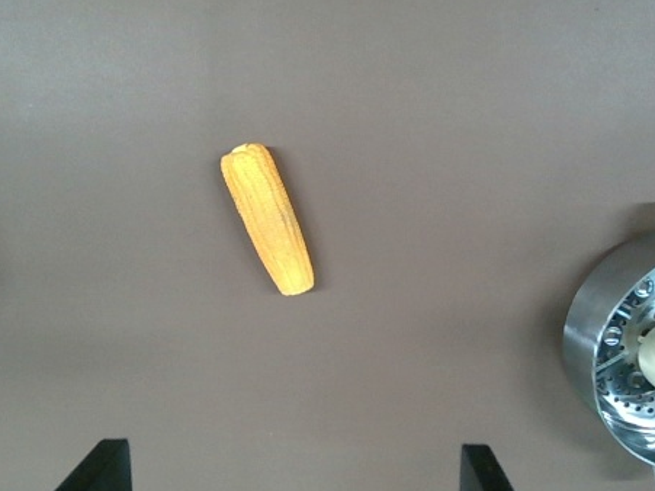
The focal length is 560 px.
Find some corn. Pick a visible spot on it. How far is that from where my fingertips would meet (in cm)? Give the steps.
Where the fingertips would meet: pixel (300, 456), depth ≈ 16.4 cm
Corn: pixel (249, 169), depth ≈ 52.7 cm
Forward = object depth − fingertip depth = 52.7 − 16.4 = 36.3 cm
Right of the fingertips ≈ -7.2 cm
Down from the fingertips ≈ -13.7 cm
Distance = √(forward² + right² + down²) = √(36.3² + (-7.2)² + (-13.7)²) = 39.5 cm
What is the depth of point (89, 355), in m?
0.61
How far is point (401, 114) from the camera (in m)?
0.56
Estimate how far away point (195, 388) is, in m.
0.62
